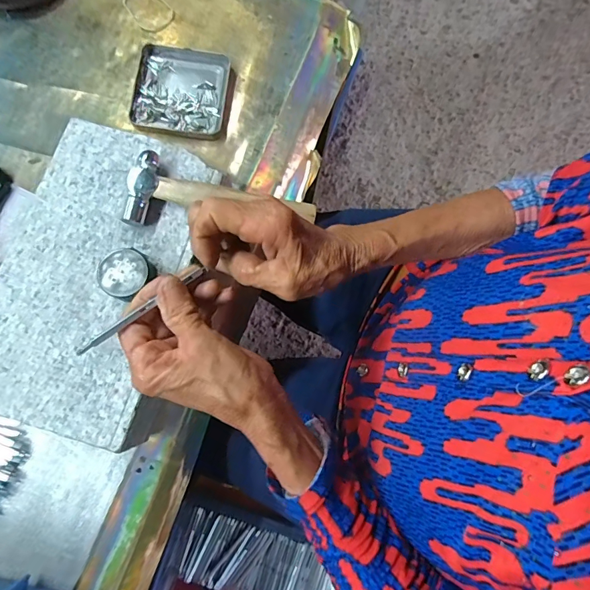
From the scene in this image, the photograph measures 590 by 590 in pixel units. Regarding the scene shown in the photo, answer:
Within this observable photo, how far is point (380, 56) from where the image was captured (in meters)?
1.088

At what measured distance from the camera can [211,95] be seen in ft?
1.444

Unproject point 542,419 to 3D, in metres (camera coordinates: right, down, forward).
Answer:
(0.115, 0.058, 0.186)

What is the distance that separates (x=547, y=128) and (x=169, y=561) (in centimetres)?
126.2

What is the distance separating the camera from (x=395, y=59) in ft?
3.575

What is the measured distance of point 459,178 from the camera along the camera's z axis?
1019mm

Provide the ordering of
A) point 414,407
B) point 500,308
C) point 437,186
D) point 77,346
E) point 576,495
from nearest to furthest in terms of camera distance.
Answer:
point 576,495 < point 500,308 < point 414,407 < point 77,346 < point 437,186

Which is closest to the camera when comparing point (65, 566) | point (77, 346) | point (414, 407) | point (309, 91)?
point (414, 407)

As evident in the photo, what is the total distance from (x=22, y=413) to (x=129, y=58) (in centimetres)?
38.3

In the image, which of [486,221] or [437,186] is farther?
[437,186]

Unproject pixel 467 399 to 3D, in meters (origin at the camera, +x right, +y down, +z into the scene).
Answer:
(0.102, 0.062, 0.237)

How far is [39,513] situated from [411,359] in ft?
1.143

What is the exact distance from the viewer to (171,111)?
0.436m

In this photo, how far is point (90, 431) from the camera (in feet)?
0.973

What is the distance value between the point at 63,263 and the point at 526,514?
0.345m

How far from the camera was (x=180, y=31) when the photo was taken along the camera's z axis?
0.454 metres

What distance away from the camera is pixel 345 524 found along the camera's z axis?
10.06 inches

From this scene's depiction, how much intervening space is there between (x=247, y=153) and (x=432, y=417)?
1.049 feet

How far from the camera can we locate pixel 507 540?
0.192 meters

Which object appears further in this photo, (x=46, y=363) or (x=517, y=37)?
(x=517, y=37)

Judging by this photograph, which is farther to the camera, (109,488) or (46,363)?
(109,488)

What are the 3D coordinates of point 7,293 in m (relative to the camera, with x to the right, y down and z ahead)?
(-0.226, -0.001, 0.313)

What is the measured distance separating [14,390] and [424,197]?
946 mm
